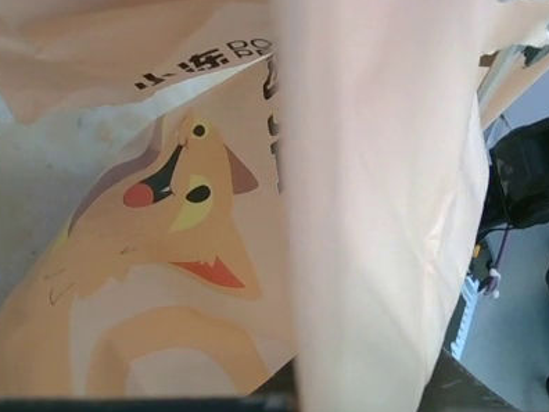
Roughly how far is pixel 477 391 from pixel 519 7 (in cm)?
13.0

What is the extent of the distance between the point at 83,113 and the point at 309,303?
0.32 meters

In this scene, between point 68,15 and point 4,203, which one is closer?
point 68,15

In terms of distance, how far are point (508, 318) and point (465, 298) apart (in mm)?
95

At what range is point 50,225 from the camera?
1.067ft

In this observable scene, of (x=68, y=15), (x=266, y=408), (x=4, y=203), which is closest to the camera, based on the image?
(x=266, y=408)

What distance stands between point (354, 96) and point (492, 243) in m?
0.66

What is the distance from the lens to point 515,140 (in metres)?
0.54

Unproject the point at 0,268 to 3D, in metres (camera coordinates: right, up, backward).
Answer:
(-0.125, -0.029, -0.301)

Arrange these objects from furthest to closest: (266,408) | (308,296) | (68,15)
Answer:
(68,15), (308,296), (266,408)

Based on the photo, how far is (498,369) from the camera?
1.942ft

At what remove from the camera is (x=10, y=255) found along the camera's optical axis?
0.31 metres

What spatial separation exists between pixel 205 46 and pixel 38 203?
180mm

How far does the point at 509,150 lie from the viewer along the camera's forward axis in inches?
21.15

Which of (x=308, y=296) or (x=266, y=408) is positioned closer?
(x=266, y=408)

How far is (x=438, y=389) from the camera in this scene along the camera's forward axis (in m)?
0.08

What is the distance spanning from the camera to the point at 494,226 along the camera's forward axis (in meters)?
0.57

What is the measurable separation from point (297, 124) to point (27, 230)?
27.8 centimetres

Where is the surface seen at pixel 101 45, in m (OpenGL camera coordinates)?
(-0.047, 0.044, -0.176)

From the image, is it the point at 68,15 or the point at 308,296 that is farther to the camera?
the point at 68,15

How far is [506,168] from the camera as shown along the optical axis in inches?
21.11

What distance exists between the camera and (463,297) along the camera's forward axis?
0.59 meters

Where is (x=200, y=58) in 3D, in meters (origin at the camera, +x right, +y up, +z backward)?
(-0.021, 0.044, -0.186)
